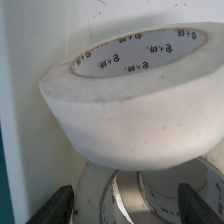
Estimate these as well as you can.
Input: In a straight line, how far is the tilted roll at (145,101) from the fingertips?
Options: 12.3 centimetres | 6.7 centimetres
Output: 6.7 centimetres
